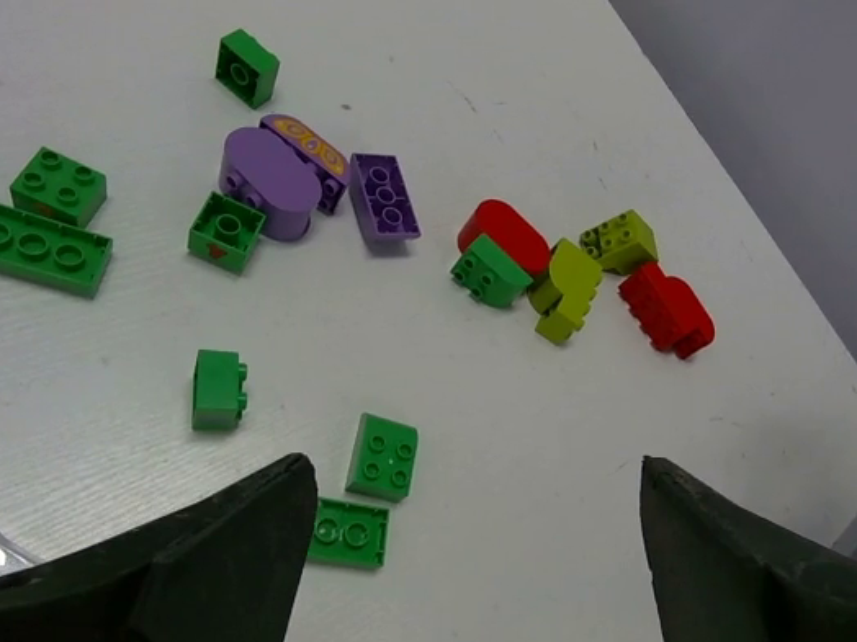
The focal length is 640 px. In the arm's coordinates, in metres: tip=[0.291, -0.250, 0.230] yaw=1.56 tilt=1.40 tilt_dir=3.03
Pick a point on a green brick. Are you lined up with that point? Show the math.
Green brick: at (246, 69)
Where the gripper would land, going straight down: (278, 609)
Offset right in the picture: about -0.080 m
Offset up in the picture: about 0.316 m
Picture right, in the arm's axes = (cos(yaw), sin(yaw)) = (cos(1.56), sin(1.56)) = (0.011, 1.000)
Picture up, in the arm's axes = (-sin(yaw), cos(yaw)) = (-1.000, 0.011)
Move = offset right * picture right + offset up * picture up = -0.080 * (0.011, 1.000) + 0.316 * (-1.000, 0.011) = (-0.317, -0.077) m
Goal = tip + move = (0.291, -0.250) + (-0.317, -0.077) = (-0.026, -0.327) m
Distance to move = sqrt((-0.317)^2 + (-0.077)^2) = 0.326 m
Lined up (within 0.02 m)? 0.326 >= 0.02, so no
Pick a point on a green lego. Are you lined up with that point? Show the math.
Green lego: at (36, 249)
Where the gripper would land, going straight down: (278, 609)
Offset right in the picture: about -0.150 m
Offset up in the picture: about 0.161 m
Picture right, in the arm's axes = (cos(yaw), sin(yaw)) = (cos(1.56), sin(1.56)) = (0.011, 1.000)
Picture up, in the arm's axes = (-sin(yaw), cos(yaw)) = (-1.000, 0.011)
Move = offset right * picture right + offset up * picture up = -0.150 * (0.011, 1.000) + 0.161 * (-1.000, 0.011) = (-0.163, -0.148) m
Goal = tip + move = (0.291, -0.250) + (-0.163, -0.148) = (0.128, -0.398) m
Distance to move = sqrt((-0.163)^2 + (-0.148)^2) = 0.220 m
Lined up (within 0.02 m)? 0.220 >= 0.02, so no
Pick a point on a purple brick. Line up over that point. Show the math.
Purple brick: at (381, 200)
Where the gripper would land, going straight down: (278, 609)
Offset right in the picture: about 0.017 m
Offset up in the picture: about 0.253 m
Picture right, in the arm's axes = (cos(yaw), sin(yaw)) = (cos(1.56), sin(1.56)) = (0.011, 1.000)
Picture up, in the arm's axes = (-sin(yaw), cos(yaw)) = (-1.000, 0.011)
Move = offset right * picture right + offset up * picture up = 0.017 * (0.011, 1.000) + 0.253 * (-1.000, 0.011) = (-0.253, 0.020) m
Goal = tip + move = (0.291, -0.250) + (-0.253, 0.020) = (0.038, -0.230) m
Distance to move = sqrt((-0.253)^2 + 0.020^2) = 0.254 m
Already lined up (within 0.02 m)? 0.254 >= 0.02, so no
